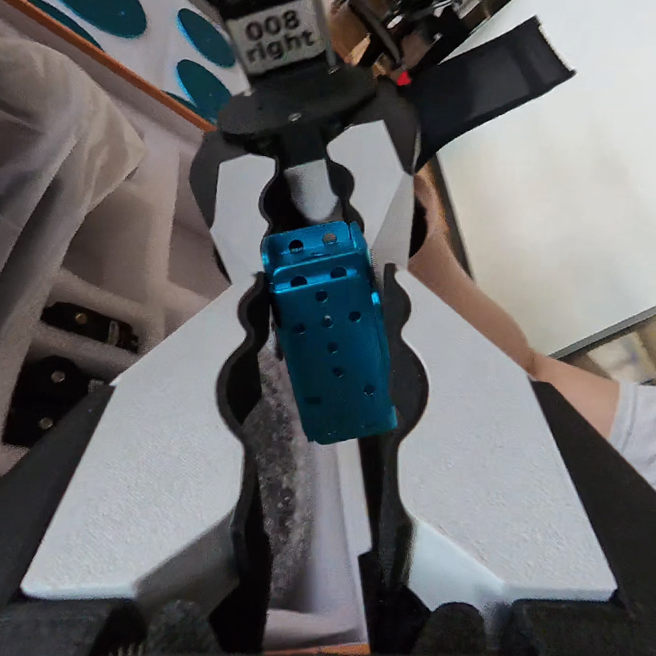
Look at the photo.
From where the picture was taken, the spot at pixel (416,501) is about 0.07 metres away.
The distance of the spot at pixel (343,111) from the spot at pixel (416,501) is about 0.19 metres.
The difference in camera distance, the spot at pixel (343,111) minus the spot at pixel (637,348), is -2.27 metres.
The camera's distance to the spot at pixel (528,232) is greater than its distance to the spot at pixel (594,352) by 0.40 metres.
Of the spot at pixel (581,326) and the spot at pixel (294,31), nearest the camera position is the spot at pixel (294,31).
